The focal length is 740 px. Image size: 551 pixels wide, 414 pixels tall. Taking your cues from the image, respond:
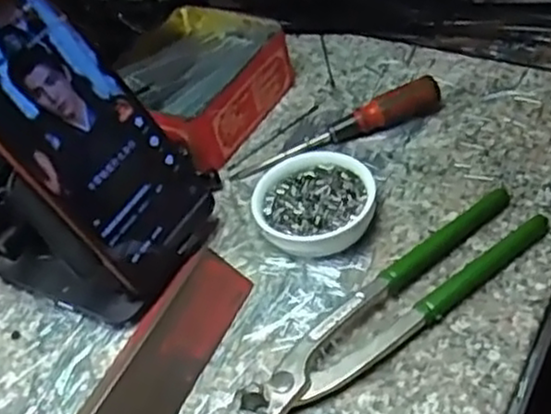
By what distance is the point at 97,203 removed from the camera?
1.329 feet

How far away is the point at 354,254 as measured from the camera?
43.3cm

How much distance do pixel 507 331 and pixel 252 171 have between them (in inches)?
8.17

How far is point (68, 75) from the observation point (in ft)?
1.302

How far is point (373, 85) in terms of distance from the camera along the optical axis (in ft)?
1.786

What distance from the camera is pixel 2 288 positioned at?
1.550 ft

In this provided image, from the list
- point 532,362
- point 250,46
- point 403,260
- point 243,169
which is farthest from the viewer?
point 250,46

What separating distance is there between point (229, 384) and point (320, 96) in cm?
24.5

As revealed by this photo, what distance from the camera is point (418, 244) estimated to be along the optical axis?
43.2cm

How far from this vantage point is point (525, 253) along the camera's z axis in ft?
1.344

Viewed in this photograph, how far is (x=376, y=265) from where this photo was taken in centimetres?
42.6

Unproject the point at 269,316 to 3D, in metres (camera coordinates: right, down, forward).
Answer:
(-0.002, 0.061, 0.416)

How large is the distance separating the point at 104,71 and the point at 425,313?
0.216 metres

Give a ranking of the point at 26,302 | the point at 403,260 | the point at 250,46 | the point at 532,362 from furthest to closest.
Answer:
the point at 250,46, the point at 26,302, the point at 403,260, the point at 532,362

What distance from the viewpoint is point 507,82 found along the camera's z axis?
519 mm

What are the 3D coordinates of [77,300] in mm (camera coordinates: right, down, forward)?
(-111, 53, 438)

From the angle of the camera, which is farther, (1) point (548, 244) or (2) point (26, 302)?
(2) point (26, 302)

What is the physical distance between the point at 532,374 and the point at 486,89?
231mm

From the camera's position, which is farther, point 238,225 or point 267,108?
point 267,108

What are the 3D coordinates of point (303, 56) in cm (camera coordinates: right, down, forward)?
(2.3, -12.3, 59.6)

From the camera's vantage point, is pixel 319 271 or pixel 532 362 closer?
pixel 532 362

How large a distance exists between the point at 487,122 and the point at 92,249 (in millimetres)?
270

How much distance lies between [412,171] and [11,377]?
265 millimetres
